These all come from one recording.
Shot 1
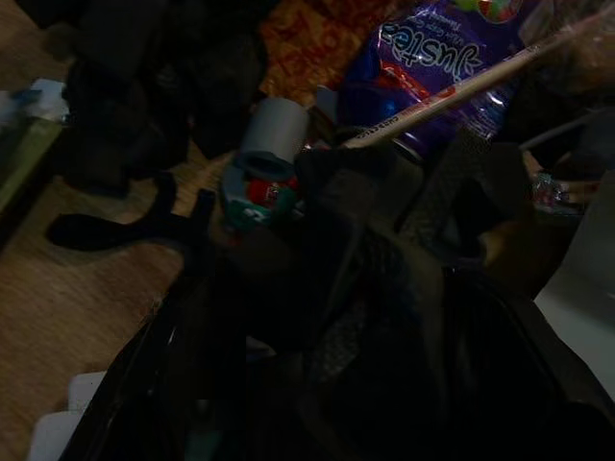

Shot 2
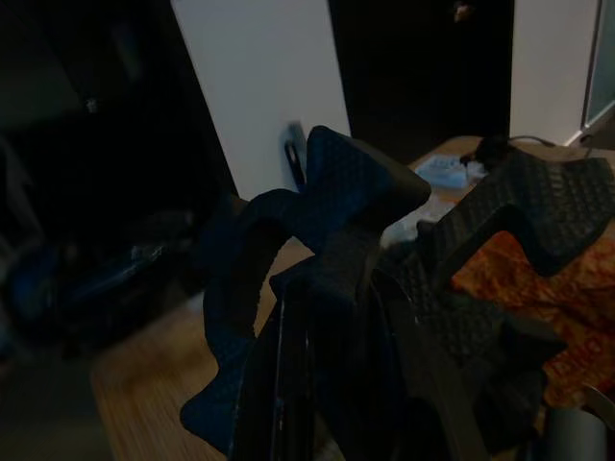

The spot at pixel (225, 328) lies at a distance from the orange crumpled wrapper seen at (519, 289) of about 18.7 centimeters.
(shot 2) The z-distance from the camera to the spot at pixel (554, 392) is 19.9 centimeters.
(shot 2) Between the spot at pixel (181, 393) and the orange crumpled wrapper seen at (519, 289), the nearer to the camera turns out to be the orange crumpled wrapper seen at (519, 289).
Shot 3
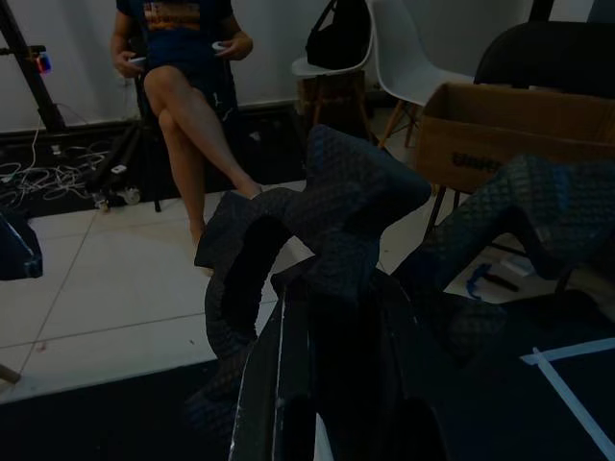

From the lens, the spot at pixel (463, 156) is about 88.0 centimeters away.
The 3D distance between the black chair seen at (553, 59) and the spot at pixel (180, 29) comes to 117.9 centimeters.
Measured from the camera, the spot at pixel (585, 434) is 80.8 centimeters away.
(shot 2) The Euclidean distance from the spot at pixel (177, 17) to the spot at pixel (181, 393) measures 62.2 centimeters.
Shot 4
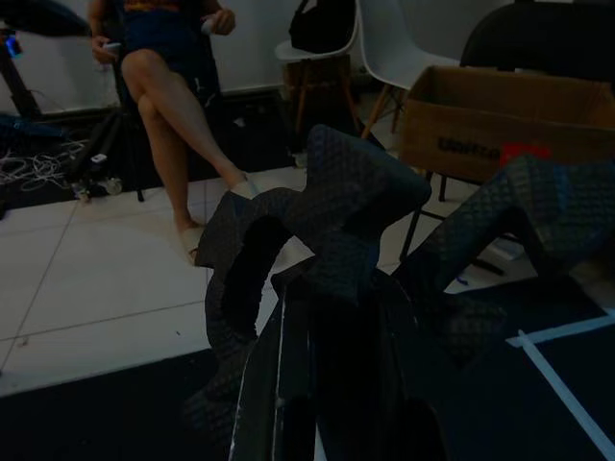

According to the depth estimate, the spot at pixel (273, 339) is 7.5 centimeters from the camera.
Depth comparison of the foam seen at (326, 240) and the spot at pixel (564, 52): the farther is the spot at pixel (564, 52).
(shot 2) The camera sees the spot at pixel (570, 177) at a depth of 11.3 centimeters.
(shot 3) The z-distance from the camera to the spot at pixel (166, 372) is 98.2 centimeters.
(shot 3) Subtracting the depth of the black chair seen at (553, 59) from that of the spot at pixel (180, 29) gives 37.5 centimeters.
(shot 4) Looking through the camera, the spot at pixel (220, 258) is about 12.0 centimeters away.
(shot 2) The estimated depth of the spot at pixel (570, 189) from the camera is 11.1 centimeters.
